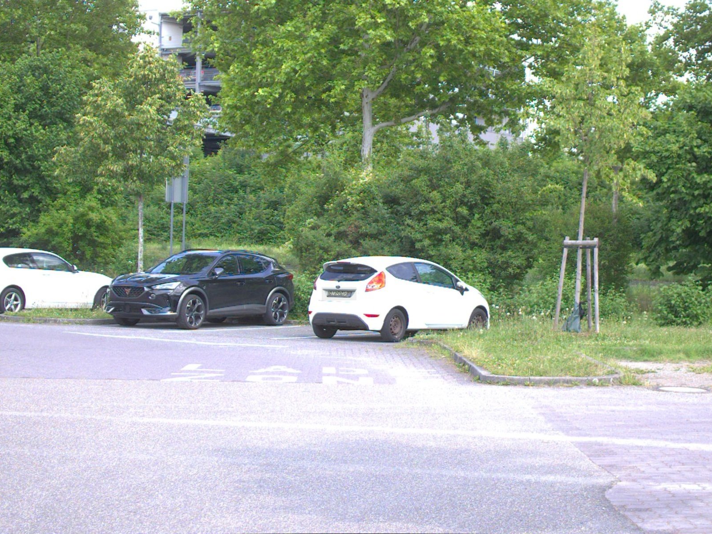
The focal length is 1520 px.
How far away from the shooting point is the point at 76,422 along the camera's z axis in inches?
485

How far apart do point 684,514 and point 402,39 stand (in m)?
34.3

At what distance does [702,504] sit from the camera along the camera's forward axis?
8.76 m

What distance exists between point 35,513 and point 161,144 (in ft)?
78.4

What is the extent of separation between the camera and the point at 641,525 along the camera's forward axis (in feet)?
26.8

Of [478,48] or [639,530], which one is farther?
[478,48]

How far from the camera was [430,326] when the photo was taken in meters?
26.3

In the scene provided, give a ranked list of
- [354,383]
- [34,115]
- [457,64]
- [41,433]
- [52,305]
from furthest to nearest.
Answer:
1. [457,64]
2. [34,115]
3. [52,305]
4. [354,383]
5. [41,433]

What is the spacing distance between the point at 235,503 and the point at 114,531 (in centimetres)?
109

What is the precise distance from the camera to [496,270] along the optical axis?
35.2 meters

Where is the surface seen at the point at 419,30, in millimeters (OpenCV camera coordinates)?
(1855, -6822, 44297)

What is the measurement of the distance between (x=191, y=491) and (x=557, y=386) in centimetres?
790

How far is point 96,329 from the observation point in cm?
2716

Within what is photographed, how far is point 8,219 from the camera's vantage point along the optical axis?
43.1 meters

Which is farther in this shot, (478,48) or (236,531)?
(478,48)

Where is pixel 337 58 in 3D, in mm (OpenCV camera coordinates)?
(-547, -5932, 43579)

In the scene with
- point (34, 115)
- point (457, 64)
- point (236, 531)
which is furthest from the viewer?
point (457, 64)

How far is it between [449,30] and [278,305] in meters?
15.5

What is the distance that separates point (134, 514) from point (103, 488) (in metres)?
0.83

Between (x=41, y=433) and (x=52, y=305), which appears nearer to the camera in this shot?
(x=41, y=433)

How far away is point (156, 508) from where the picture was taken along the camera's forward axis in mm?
8526

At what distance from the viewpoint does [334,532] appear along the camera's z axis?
786 cm

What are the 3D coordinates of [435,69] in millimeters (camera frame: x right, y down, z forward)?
(2420, -5982, 46381)
